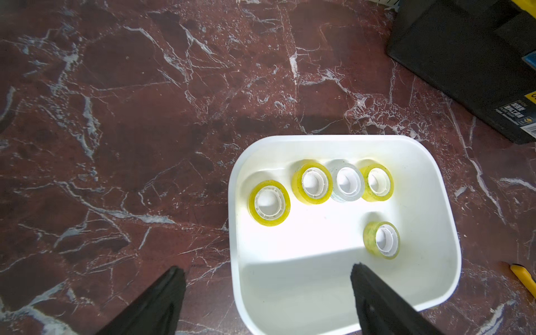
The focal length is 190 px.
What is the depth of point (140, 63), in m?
0.23
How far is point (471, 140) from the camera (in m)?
0.35
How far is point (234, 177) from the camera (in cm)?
16.3
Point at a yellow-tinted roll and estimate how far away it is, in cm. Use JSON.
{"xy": [382, 180], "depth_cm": 25.9}
